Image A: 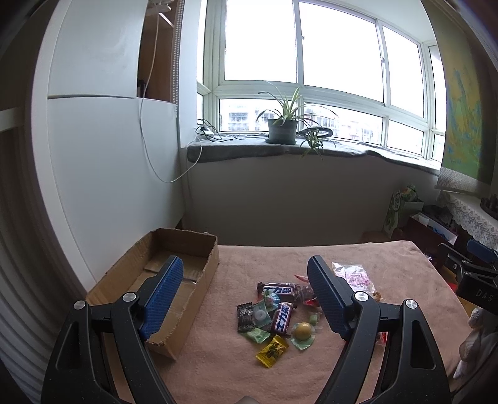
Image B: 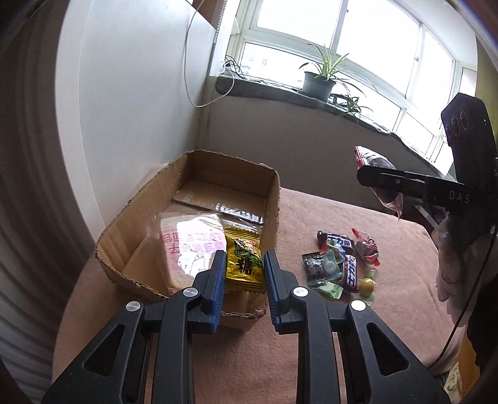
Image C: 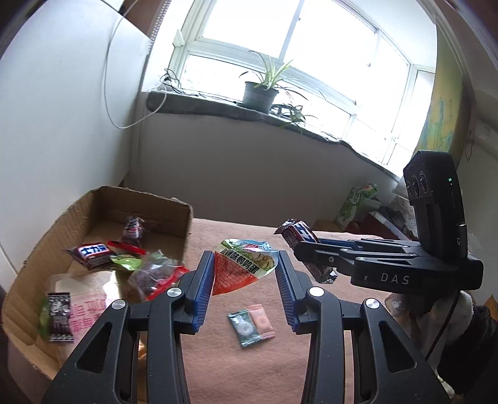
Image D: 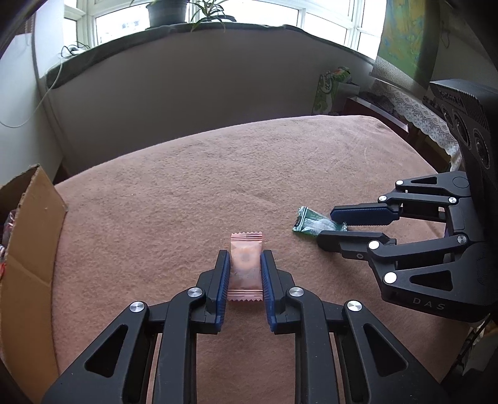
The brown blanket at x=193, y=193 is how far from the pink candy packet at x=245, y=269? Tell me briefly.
Just about 3.4 inches.
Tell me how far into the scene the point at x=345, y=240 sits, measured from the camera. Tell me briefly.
About 4.7 inches from the camera.
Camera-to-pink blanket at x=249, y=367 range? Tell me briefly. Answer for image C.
The depth is 5.9 inches.
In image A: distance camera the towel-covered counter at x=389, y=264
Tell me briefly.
Around 14.3 inches.
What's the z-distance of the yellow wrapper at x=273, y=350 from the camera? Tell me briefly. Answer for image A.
Looks like 8.4 inches.
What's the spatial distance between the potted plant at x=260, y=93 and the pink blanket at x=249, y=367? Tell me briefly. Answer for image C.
Roughly 31.8 inches.
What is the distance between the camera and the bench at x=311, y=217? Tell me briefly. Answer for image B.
Looks like 13.9 inches.
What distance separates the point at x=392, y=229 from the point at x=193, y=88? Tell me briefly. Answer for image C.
Best guess: 62.4 inches.
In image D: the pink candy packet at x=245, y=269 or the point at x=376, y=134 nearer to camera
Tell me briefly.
That would be the pink candy packet at x=245, y=269.
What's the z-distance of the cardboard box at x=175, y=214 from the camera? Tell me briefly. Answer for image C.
It's 10.5 inches away.
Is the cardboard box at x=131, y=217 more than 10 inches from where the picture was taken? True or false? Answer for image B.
False.
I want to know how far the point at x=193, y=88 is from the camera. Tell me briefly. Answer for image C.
Roughly 46.5 inches from the viewpoint.
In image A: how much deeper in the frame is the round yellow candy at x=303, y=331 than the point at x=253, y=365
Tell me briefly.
By about 1.5 inches.
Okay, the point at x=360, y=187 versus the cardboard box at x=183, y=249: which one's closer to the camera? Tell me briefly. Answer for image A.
Going with the cardboard box at x=183, y=249.
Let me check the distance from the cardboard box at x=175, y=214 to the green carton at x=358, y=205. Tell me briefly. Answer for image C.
Close to 38.5 inches.
